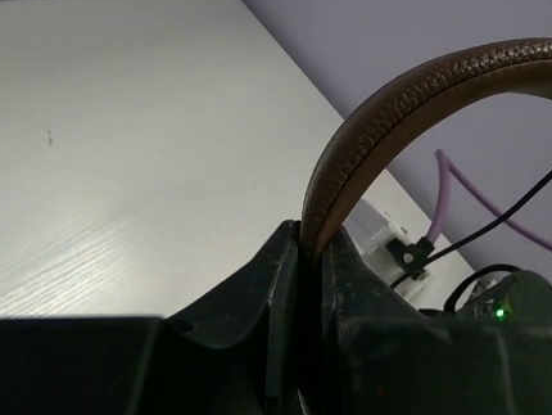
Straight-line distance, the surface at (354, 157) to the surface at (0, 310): 43 cm.
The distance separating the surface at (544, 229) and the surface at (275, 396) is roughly 80 cm.
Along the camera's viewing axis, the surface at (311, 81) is 87 cm out.
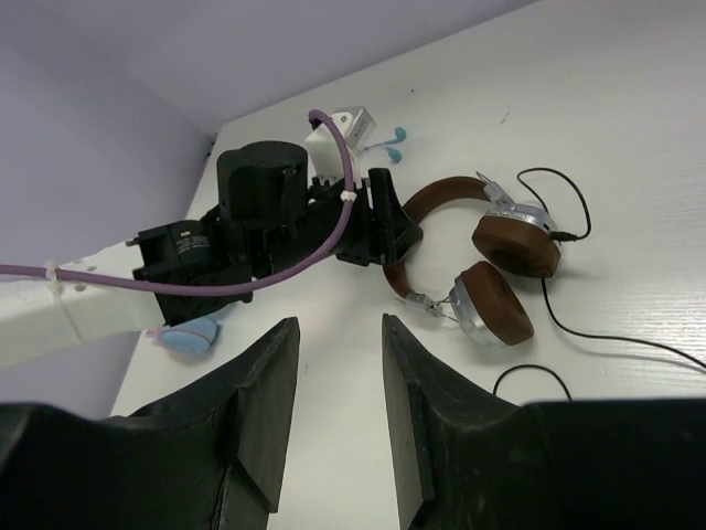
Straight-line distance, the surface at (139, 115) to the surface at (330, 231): 71 cm.
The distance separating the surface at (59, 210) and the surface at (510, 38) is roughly 78 cm.
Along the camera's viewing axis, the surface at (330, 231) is 39 cm out.
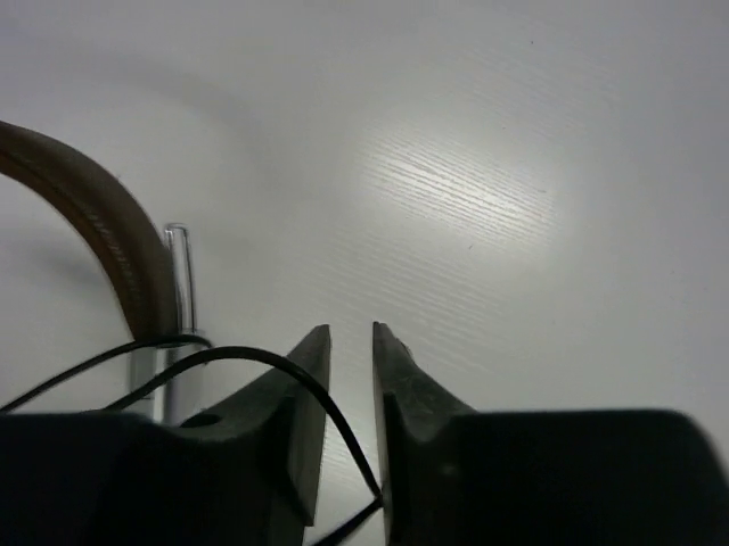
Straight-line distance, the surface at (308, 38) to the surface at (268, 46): 3 cm.
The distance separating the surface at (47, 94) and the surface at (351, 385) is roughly 28 cm.
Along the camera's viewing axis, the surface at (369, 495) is 32 cm out.
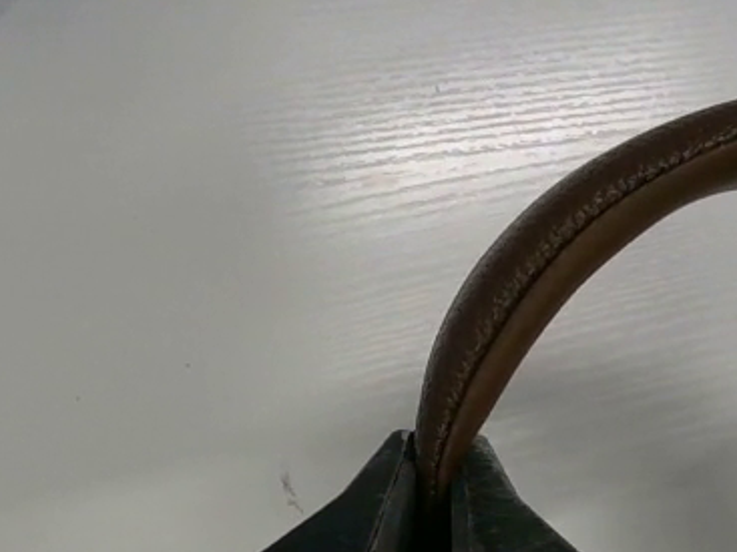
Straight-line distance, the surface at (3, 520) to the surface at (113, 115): 13 cm.
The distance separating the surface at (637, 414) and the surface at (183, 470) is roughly 15 cm.
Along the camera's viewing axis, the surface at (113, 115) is 26 cm out.
